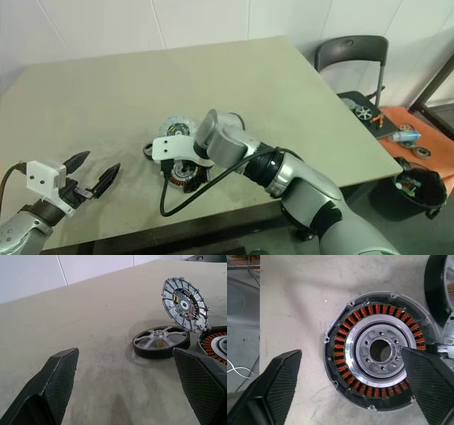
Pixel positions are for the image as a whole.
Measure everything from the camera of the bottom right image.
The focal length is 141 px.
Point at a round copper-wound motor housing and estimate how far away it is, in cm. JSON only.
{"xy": [378, 352], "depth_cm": 12.0}
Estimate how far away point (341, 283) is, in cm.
13.8
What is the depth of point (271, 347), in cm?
13.2
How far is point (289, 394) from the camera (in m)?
0.077
